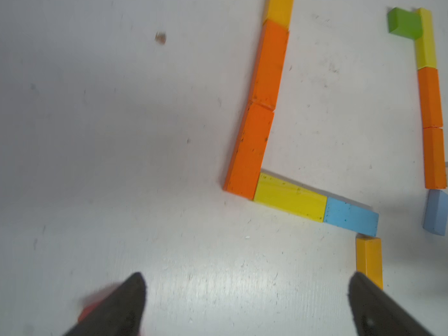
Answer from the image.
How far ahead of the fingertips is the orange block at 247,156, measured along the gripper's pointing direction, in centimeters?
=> 13.2 cm
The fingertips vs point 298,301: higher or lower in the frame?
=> higher
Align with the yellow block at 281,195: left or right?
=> right
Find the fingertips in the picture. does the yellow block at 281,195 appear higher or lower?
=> higher
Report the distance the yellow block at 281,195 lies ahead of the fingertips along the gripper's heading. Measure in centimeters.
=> 12.4 cm
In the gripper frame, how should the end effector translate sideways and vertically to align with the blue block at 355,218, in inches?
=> 5.8 in to the right, then 3.8 in down
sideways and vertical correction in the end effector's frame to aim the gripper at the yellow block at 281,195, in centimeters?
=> 4.9 cm to the right, then 5.2 cm down
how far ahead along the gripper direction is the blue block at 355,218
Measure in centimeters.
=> 14.2 cm
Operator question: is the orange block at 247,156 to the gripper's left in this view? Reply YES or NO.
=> NO
